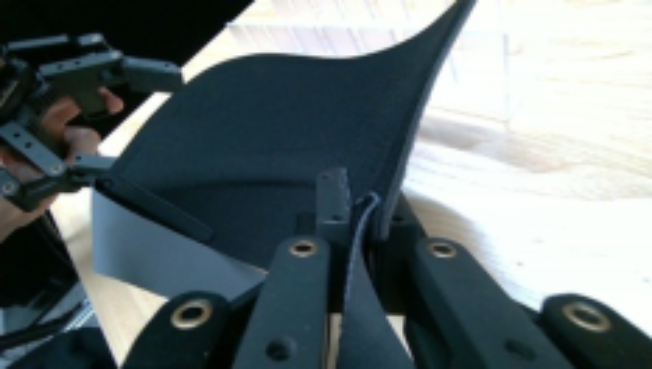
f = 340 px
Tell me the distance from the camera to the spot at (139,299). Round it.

Approximately 26 centimetres.

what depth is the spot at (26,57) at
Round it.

The spot at (26,57) sits about 22 centimetres away.

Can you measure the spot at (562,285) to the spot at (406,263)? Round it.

roughly 13 centimetres

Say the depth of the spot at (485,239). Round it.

I'd estimate 19 centimetres.

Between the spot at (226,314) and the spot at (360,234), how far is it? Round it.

Just about 4 centimetres.

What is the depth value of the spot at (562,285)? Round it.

It's 16 centimetres away.

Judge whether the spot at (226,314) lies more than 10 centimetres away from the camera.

no

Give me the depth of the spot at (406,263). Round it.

8 centimetres or so.

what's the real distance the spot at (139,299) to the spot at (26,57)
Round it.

Looks like 19 centimetres.

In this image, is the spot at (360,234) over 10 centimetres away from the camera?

no

